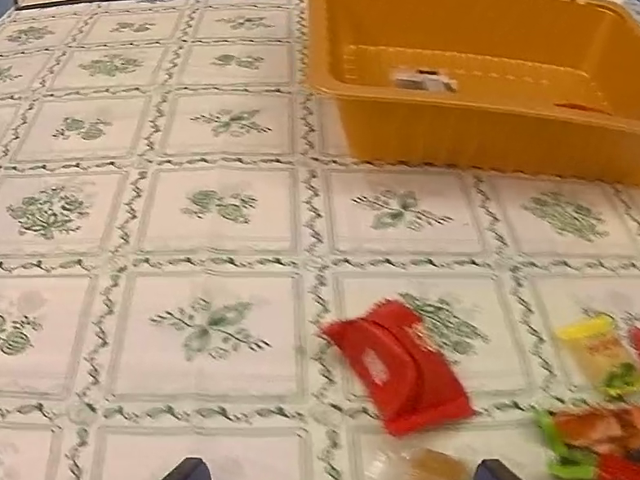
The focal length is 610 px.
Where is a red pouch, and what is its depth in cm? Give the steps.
Location: (411, 382)
Endpoints: (364, 315), (435, 425)
Apparent size = sqrt((435 - 364)**2 + (425 - 315)**2) = 131 px
True size ~ 5.2 cm
Depth = focal length * true size / apparent size = 610 * 5.2 / 131 = 24.2 cm
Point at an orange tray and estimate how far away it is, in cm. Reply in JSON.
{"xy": [565, 87], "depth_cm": 44.5}
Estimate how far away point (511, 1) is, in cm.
42.7
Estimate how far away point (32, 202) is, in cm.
31.0
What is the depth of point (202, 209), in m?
0.314
